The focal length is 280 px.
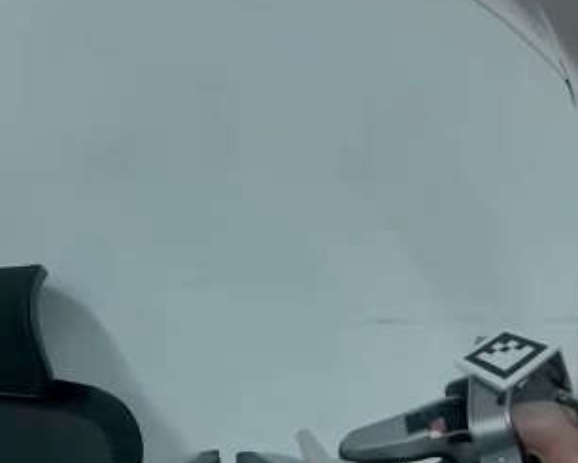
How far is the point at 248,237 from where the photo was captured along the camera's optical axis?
43.9 centimetres

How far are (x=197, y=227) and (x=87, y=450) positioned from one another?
1.107 ft

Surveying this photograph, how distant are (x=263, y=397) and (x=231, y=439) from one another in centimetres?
9.1

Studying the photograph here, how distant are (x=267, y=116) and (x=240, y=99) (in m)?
0.052

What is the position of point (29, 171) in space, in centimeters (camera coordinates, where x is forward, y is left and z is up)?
(34.0, 38.8, 12.0)

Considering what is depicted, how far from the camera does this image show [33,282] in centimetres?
25.0

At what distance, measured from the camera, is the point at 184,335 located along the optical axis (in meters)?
0.380

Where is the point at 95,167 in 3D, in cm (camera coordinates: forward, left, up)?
(37.7, 28.3, 11.2)

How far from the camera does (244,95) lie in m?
0.478

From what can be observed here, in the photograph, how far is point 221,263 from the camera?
418 mm

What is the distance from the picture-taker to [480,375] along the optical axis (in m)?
0.193

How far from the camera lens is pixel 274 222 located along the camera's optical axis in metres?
0.458

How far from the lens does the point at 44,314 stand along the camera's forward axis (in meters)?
0.312

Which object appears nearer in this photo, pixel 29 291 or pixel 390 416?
pixel 29 291

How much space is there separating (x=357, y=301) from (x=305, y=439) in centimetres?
27.0

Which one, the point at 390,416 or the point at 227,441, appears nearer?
the point at 227,441

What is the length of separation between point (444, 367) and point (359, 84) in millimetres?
592

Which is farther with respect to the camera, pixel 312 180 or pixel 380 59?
pixel 380 59

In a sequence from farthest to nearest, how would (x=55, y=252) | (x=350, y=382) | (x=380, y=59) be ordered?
(x=380, y=59) → (x=350, y=382) → (x=55, y=252)

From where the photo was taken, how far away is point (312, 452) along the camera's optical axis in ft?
0.773

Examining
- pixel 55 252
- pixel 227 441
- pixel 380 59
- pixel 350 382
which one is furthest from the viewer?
pixel 380 59

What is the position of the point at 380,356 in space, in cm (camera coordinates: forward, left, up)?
(49.0, -17.5, -21.8)

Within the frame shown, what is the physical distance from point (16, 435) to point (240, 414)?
333 millimetres
